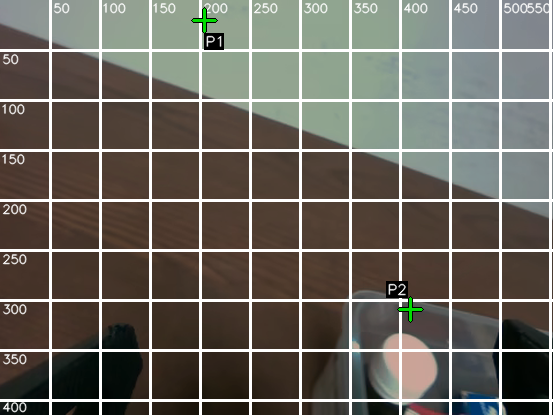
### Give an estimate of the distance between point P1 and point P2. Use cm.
48.7 cm

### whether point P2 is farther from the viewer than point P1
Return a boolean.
False

